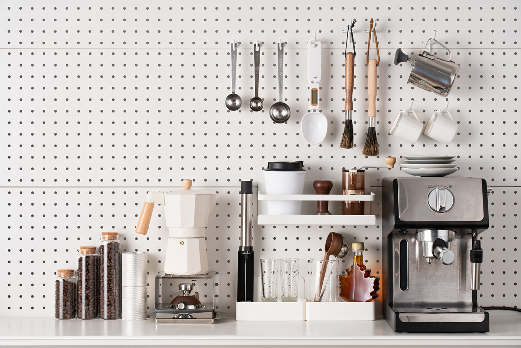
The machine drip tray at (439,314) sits 97.8 centimetres from the camera.
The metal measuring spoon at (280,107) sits 110.5 centimetres from the camera.
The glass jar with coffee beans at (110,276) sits 106.6 centimetres from the camera.
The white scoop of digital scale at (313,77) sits 110.4 centimetres from the camera.
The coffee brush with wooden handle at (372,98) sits 109.7 centimetres from the camera.
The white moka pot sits 104.1 centimetres from the camera.
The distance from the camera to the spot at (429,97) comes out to 111.9 centimetres.
